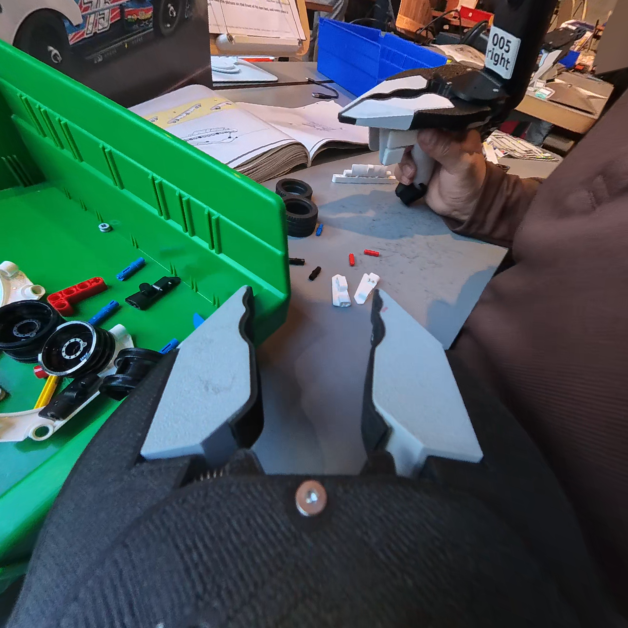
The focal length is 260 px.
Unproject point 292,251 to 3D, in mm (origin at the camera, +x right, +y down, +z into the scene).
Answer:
(-21, -62, 259)

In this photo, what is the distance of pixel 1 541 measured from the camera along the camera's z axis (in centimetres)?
7.6

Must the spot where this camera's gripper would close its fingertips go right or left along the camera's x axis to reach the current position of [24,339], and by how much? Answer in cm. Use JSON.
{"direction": "left", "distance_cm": 16.1}

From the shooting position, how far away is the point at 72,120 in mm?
174

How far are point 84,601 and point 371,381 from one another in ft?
0.226

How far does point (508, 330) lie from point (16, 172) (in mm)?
432

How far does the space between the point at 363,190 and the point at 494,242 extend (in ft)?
0.592

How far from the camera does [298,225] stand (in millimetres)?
262

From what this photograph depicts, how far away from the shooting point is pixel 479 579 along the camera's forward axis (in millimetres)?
41

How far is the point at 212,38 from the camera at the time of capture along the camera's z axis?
43.8 centimetres

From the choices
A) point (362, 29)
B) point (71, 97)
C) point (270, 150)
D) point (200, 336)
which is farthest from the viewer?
point (362, 29)

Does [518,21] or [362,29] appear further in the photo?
[362,29]

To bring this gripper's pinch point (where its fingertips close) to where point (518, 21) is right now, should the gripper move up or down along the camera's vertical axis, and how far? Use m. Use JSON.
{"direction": "up", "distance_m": 0.223}

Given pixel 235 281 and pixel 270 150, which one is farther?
pixel 270 150

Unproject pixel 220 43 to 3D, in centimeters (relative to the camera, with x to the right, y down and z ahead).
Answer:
(-15.6, -45.3, 44.1)

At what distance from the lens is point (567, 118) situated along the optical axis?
62.4 cm

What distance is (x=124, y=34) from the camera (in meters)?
0.315

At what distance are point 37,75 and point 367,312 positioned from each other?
0.272 metres

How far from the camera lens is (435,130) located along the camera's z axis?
0.839 feet

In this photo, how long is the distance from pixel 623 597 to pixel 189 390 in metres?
0.214

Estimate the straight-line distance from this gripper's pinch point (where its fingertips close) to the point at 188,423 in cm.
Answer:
10.1

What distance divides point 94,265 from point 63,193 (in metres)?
0.106

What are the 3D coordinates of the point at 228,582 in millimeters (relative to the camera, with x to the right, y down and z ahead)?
(-13, 41, 40)

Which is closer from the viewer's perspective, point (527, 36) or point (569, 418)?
point (569, 418)

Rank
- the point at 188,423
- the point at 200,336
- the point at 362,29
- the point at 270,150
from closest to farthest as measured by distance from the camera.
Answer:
the point at 188,423 < the point at 200,336 < the point at 270,150 < the point at 362,29

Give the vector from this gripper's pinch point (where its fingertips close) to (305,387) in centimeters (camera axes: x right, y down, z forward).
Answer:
(-0.6, 6.4, 2.4)

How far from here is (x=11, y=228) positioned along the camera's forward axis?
20.7 centimetres
